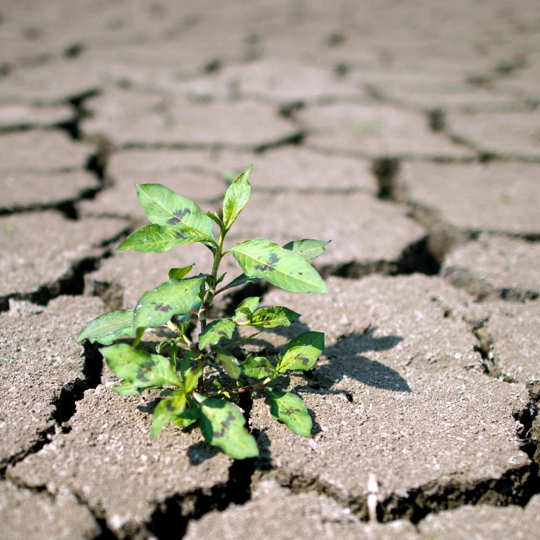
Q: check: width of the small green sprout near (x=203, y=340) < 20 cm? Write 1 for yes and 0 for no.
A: 1
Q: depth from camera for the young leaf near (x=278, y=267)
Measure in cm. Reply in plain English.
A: By my estimate, the young leaf near (x=278, y=267) is 42.1 cm from the camera.
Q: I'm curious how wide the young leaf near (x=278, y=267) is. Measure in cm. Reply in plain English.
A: Side to side, the width of the young leaf near (x=278, y=267) is about 1.8 cm.
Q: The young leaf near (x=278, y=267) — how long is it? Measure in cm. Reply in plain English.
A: In the real world, the longest dimension of the young leaf near (x=278, y=267) is about 5.0 cm.
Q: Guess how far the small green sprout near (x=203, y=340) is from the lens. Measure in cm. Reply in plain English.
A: The small green sprout near (x=203, y=340) appears at a camera distance of 43.9 cm.
